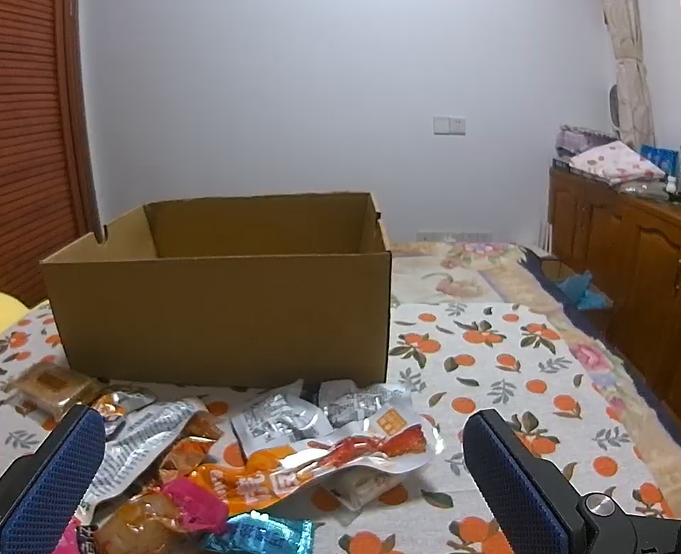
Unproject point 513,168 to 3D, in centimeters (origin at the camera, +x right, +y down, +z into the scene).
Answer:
(93.3, -57.2, 215.2)

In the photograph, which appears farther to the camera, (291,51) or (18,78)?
(291,51)

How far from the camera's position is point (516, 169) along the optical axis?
7.059 ft

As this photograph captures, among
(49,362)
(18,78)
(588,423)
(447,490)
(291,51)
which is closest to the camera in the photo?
(447,490)

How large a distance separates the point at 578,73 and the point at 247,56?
5.818ft

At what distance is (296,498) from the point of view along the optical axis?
0.251 meters

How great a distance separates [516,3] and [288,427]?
238.4cm

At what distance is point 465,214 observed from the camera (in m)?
2.251

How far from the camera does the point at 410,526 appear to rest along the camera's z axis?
229mm

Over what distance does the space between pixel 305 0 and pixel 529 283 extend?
5.483 ft

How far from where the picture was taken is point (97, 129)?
205.3 cm

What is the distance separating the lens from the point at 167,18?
1.850 meters

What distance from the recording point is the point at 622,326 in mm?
1521

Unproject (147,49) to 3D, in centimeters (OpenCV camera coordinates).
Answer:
(-98.0, -121.9, 190.8)

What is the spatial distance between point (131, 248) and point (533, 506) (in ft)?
1.696

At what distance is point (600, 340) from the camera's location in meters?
0.936

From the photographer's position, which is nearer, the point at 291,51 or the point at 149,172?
the point at 291,51

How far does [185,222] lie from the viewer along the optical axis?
540 mm

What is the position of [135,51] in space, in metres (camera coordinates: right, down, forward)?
(-1.048, -1.215, 1.909)

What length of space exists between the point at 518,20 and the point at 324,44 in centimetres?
104.1

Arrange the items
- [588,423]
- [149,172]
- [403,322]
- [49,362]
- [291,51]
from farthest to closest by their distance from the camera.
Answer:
[149,172] > [291,51] > [403,322] > [49,362] > [588,423]

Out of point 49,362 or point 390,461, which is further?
point 49,362

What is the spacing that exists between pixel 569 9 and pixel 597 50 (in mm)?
269
